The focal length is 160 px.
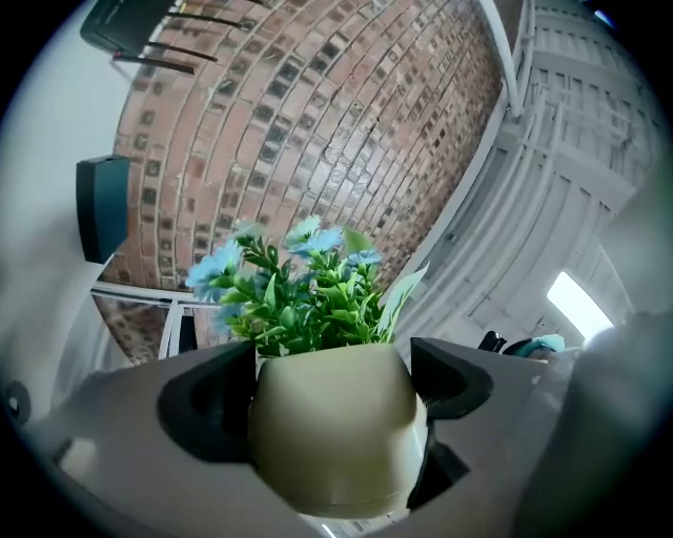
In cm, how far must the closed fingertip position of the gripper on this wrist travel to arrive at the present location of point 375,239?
78.5

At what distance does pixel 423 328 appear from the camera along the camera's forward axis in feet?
4.057

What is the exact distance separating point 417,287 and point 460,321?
49.5cm

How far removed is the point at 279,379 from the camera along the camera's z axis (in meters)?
0.061

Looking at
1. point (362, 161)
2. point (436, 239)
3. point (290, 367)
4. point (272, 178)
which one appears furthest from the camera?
point (436, 239)

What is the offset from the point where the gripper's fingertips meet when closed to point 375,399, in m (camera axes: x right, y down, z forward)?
(0.009, 0.003, -0.056)

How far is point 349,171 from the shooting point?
0.537 metres

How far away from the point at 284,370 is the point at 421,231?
119.5cm

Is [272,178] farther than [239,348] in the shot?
Yes

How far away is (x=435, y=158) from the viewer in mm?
686

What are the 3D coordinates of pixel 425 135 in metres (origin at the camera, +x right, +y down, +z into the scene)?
(0.425, -0.618, 0.568)

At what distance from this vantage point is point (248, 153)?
35.4 cm

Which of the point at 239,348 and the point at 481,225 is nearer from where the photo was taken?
the point at 239,348

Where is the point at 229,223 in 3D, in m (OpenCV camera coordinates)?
(-0.337, -0.133, 0.442)

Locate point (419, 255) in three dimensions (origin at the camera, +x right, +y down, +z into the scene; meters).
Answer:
(0.699, -0.076, 1.242)

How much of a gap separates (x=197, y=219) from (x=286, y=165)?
31.8 centimetres

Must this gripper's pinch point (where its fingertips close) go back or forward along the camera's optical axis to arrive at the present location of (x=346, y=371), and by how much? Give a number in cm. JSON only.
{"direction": "back", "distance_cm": 5.1}

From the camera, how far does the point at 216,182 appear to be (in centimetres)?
35.3

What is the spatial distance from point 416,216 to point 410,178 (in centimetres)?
28.9

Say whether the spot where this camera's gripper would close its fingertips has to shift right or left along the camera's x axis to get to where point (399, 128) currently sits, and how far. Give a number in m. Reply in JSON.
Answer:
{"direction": "right", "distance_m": 0.249}

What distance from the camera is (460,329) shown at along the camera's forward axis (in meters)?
1.128

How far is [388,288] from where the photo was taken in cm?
131.3

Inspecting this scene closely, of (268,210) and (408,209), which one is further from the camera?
(408,209)

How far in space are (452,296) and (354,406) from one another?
158.7 cm

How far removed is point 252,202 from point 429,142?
0.851m

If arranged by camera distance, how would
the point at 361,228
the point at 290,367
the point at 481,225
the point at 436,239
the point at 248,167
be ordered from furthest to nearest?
the point at 436,239
the point at 481,225
the point at 361,228
the point at 248,167
the point at 290,367

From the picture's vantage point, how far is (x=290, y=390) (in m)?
0.056
